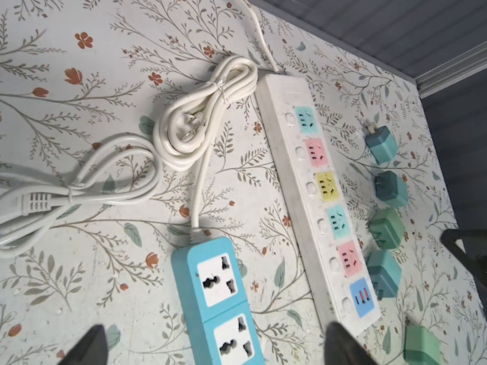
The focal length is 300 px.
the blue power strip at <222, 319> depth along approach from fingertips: 11.2 cm
